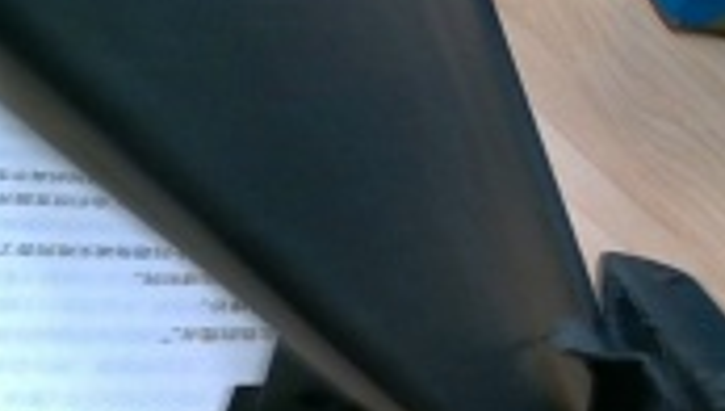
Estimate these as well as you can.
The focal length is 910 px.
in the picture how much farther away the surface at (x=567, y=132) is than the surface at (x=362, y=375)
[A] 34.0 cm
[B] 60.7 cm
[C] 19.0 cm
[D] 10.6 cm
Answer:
C
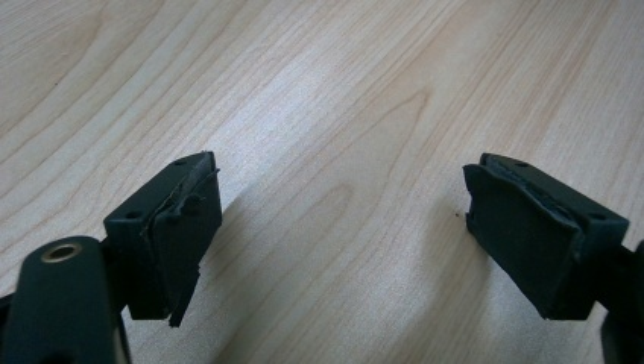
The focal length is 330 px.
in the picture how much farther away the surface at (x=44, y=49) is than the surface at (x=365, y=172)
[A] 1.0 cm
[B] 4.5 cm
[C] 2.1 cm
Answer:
C
